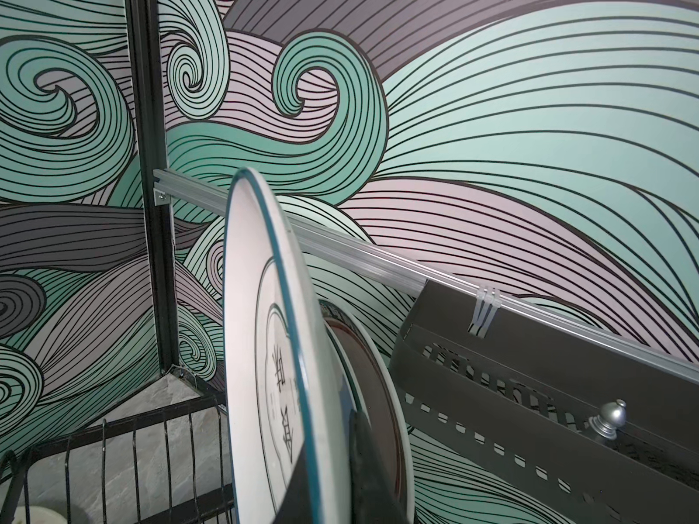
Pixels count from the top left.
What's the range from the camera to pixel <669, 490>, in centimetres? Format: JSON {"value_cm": 16.6}
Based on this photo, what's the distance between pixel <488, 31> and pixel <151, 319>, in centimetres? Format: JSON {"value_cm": 70.2}
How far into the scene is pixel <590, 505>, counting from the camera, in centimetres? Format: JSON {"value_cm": 19.4}
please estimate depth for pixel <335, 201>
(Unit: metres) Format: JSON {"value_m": 0.384}
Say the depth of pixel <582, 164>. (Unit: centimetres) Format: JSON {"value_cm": 26.7}
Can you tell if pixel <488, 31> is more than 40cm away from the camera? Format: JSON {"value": false}
